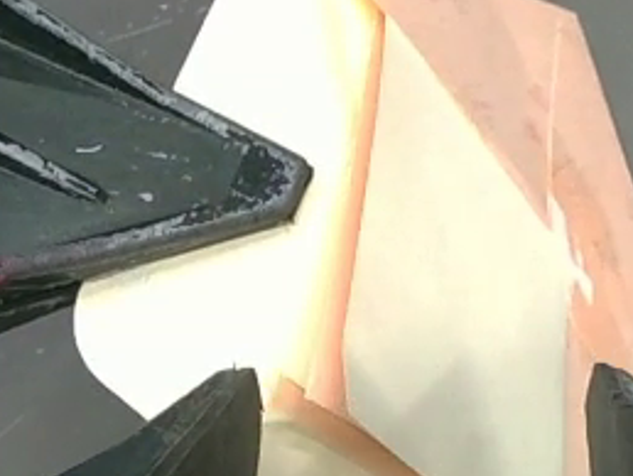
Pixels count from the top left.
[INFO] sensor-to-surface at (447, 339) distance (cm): 17
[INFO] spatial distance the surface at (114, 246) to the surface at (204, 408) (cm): 4
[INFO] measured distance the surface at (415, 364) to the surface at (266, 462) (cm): 3
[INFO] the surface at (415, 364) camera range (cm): 16
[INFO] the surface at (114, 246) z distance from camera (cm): 16
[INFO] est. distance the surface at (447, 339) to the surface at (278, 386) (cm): 4
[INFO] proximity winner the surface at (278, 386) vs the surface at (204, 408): surface at (204, 408)
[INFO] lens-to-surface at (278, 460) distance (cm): 15
